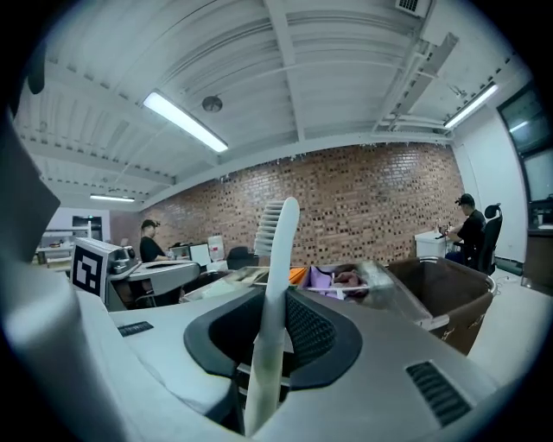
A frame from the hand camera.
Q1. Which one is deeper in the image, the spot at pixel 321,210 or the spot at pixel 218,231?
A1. spot at pixel 218,231

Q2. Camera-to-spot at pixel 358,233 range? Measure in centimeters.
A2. 242

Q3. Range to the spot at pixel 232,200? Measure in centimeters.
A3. 325

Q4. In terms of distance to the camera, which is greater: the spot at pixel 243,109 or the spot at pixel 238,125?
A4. spot at pixel 238,125

